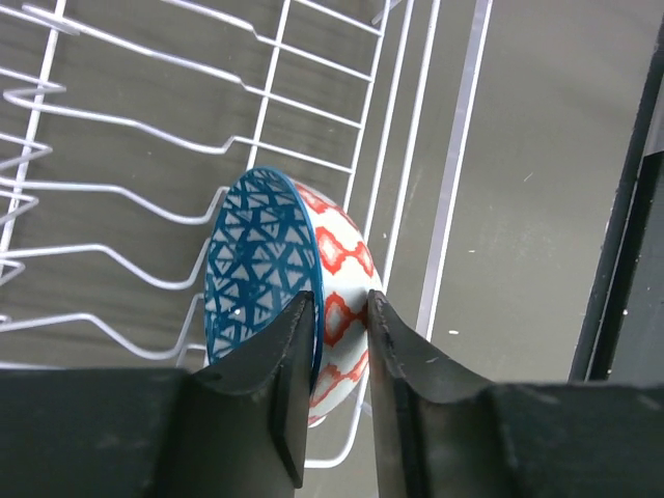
**Question:** How far ahead of the fingertips is the blue bowl at <264, 259>, measured along the gripper's pointing direction? I need it in centimetres.
**Answer:** 5.3 cm

**Question:** Check the distance from my fingertips to the dish rack at <31, 90>. I need it in centimetres.
**Answer:** 20.2 cm

**Question:** Does reaching the blue bowl at <264, 259> mean moving the hand left or right?
**Answer:** left

